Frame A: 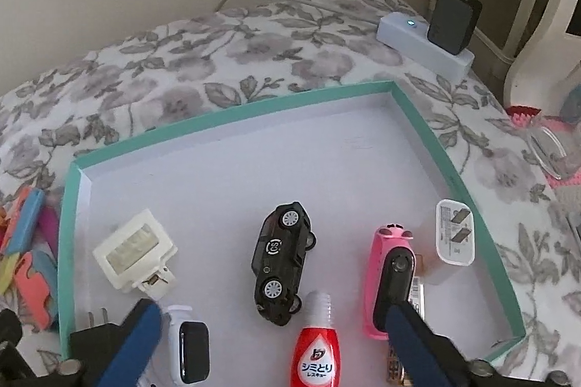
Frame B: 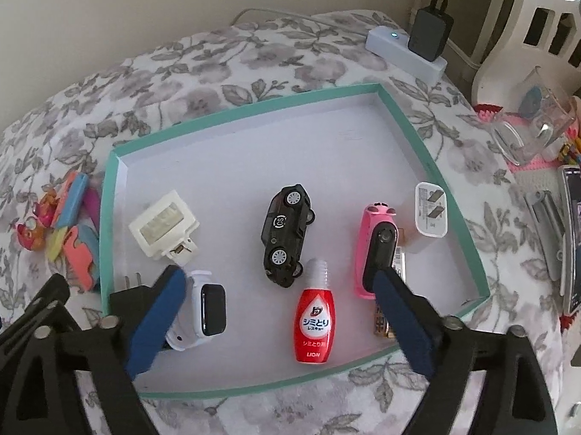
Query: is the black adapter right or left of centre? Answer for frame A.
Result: Left
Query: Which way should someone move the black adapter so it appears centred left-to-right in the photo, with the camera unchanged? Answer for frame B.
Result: Right
